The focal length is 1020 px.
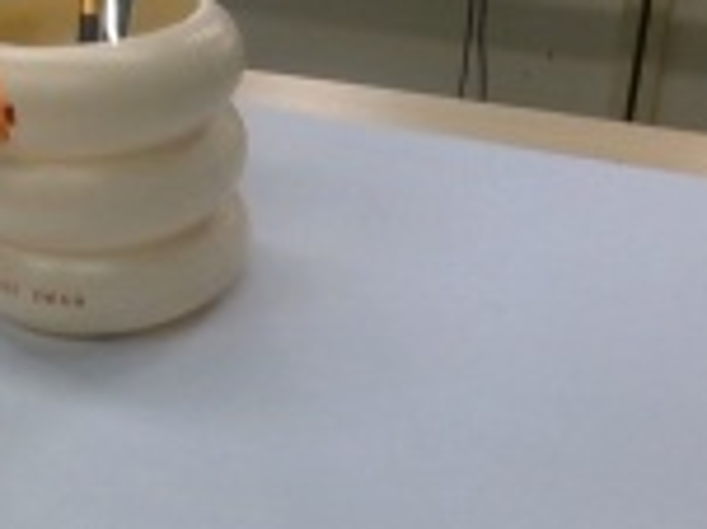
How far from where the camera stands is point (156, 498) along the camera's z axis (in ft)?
0.883

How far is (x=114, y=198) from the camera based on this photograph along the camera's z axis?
1.008ft

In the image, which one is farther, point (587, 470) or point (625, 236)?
point (625, 236)

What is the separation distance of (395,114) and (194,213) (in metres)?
0.265

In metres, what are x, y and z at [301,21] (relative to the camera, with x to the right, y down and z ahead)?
(-0.091, -0.404, 1.706)

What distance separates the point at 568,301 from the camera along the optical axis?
0.361 metres

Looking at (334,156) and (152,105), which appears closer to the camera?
(152,105)

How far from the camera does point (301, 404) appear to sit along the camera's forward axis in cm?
30.7

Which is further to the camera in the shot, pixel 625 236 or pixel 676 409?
pixel 625 236

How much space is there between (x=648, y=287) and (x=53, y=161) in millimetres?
209

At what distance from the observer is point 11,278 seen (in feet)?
1.060

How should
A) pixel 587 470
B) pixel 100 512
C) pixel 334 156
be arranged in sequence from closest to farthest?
pixel 100 512 < pixel 587 470 < pixel 334 156

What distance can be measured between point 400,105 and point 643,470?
334 mm

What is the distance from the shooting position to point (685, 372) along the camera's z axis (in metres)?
0.326

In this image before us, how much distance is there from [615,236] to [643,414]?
0.111 meters

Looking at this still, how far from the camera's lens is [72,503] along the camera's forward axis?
26.7cm

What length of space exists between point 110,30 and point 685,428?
0.223m

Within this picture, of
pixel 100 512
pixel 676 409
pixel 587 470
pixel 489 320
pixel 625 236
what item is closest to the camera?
pixel 100 512

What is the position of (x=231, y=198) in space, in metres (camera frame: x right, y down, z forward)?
(-0.043, -0.023, 0.351)

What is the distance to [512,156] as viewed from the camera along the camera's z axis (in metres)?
0.467

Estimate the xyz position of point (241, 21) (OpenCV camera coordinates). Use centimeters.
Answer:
(-19.7, -41.7, 174.5)

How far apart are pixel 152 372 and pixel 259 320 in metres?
0.045

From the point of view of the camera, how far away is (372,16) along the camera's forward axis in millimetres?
1662
